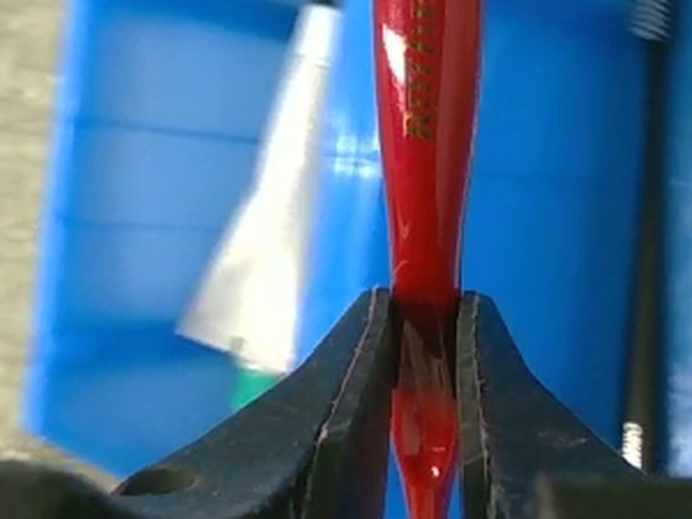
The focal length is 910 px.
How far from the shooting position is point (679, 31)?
0.277 meters

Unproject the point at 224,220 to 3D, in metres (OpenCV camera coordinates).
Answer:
(-0.049, -0.017, 0.383)

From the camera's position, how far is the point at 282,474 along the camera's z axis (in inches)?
3.04

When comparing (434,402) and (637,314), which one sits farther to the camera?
(637,314)

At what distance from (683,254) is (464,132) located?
0.178 meters

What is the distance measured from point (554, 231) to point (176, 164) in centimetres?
15.7

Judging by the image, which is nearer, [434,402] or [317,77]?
[434,402]

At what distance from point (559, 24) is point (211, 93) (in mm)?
152

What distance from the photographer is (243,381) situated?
15.36 inches

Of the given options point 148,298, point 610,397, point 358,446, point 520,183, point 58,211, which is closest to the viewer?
point 358,446

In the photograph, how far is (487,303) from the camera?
0.440 feet

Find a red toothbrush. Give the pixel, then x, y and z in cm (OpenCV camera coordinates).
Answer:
(427, 44), at (1.1, -2.9, 12.0)

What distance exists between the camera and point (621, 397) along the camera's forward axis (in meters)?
0.292

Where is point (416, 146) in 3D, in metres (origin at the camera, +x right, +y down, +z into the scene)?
(0.010, -0.016, 0.126)

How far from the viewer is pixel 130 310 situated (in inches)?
14.23

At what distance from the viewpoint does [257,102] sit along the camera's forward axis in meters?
0.384

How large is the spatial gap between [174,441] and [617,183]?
210 millimetres

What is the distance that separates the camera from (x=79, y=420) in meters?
0.357
